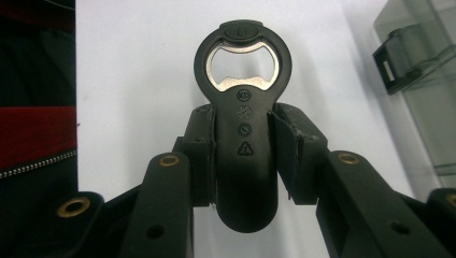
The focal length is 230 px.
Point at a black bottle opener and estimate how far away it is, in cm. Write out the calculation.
Position in the image: (242, 98)
Edge pixels: (242, 20), (242, 231)
Apparent size = 231 - 20 = 211 px
True size ≈ 8.5 cm
Depth = focal length * true size / apparent size = 230 * 8.5 / 211 = 9.3 cm
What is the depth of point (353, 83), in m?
0.141
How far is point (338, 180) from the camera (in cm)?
6.3
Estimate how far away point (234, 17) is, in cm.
16.5
